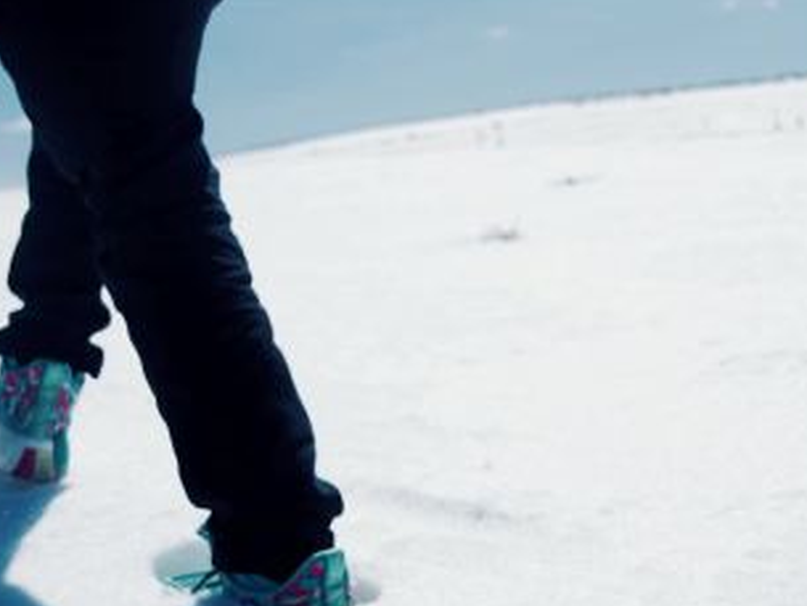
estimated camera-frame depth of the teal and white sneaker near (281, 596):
140 cm
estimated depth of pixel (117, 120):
136 cm
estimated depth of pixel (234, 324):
140 cm
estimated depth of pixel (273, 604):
141 cm
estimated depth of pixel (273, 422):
140 cm
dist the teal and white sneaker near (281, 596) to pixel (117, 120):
61 cm
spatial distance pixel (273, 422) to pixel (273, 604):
23 cm
